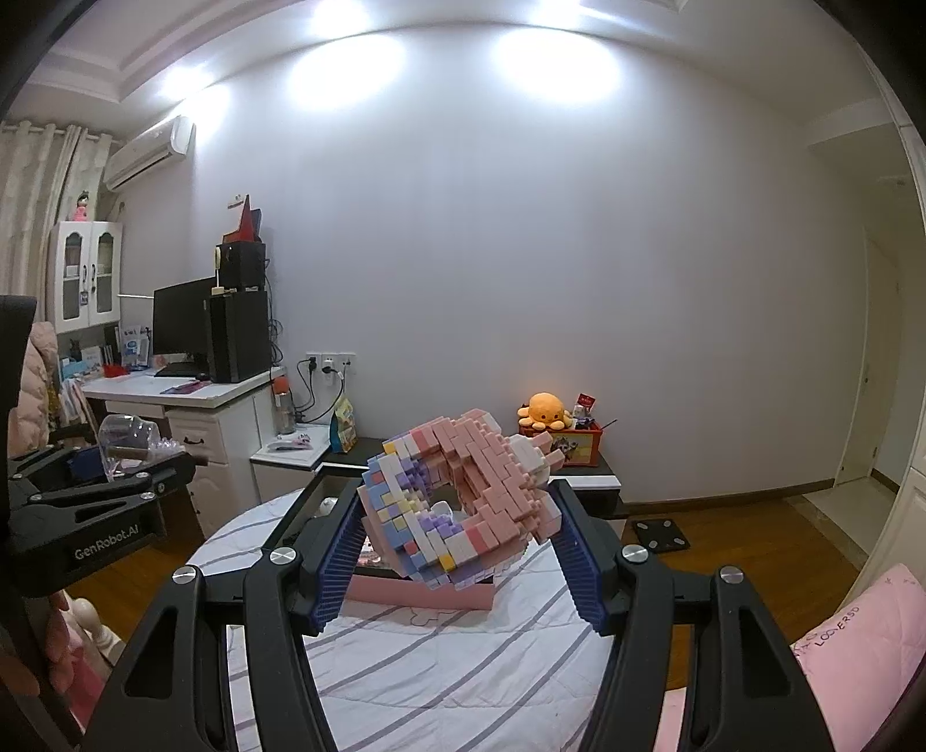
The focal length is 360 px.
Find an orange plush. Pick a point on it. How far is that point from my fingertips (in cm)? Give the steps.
Where the fingertips would meet: pixel (458, 495), depth ≈ 12.9 cm
Orange plush: pixel (544, 410), depth ≈ 132.7 cm
Forward = object depth − fingertip depth = 132.7 − 12.9 = 119.8 cm
Right of the fingertips ≈ 33.7 cm
Down from the fingertips ≈ 1.6 cm
Total distance = √(forward² + right² + down²) = √(119.8² + 33.7² + 1.6²) = 124.5 cm
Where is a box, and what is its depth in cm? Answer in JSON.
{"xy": [577, 442], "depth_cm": 133.8}
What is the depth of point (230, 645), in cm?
25.3
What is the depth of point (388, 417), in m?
1.581
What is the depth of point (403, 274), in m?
1.410
